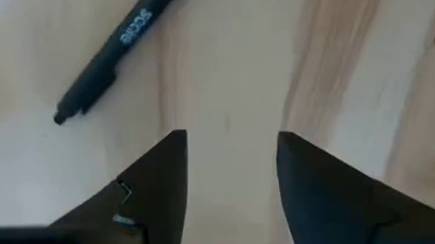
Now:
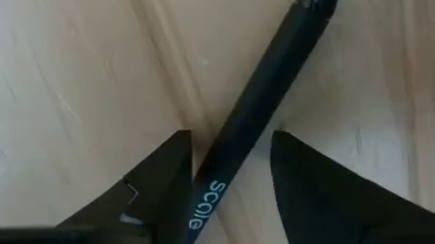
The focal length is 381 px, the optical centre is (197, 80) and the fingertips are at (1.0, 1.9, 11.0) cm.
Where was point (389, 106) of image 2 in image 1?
[294, 36]
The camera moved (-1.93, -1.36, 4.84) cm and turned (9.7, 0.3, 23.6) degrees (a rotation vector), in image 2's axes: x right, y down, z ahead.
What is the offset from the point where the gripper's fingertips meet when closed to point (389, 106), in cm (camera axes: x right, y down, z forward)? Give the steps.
Same point in image 1: (294, 36)
Lens distortion: small
With the camera's turn undone = (294, 36) rotated by (-9.7, -0.3, -23.6) degrees = (278, 65)
Shift in x = 278 - 389 = -111 px
Pixels from centre = 278 - 197 = 81 px
Depth = (focal length × move right - pixels from centre × move ahead) / shift = (381 × (-1.93) - 81 × 4.84) / (-111) = (-735.33 - 392.04) / (-111) = -1127.37 / (-111) = 10.2 cm
Right of the camera = (x - centre x) × depth / focal length = (389 - 197) × 10.2 / 381 = 5.1 cm
Down from the camera = (y - centre y) × depth / focal length = (106 - 80) × 10.2 / 381 = 0.7 cm
Offset = (right, down, depth) - fingertips = (5.1, 0.7, 10.2) - (1.0, 1.9, 11.0) = (4.1, -1.2, -0.8) cm
Between the fingers? maybe
